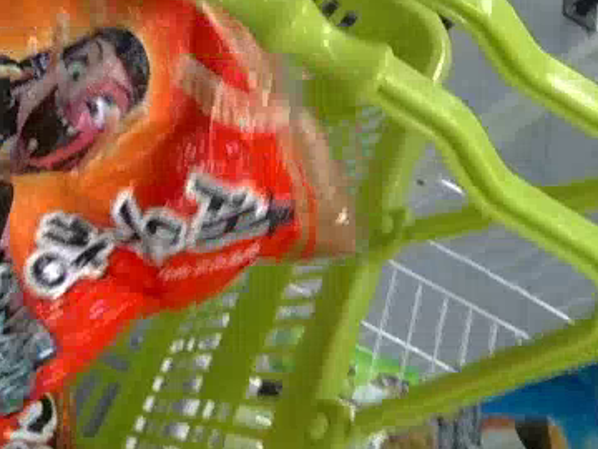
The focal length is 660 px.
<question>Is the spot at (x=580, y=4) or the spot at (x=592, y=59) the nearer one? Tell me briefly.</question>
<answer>It looks like the spot at (x=592, y=59) is nearer.</answer>
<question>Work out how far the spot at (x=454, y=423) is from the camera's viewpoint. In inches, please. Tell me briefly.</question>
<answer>The camera is 17.5 in from the spot at (x=454, y=423).</answer>
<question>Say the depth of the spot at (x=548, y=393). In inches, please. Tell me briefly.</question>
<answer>16.5 in from the camera.</answer>
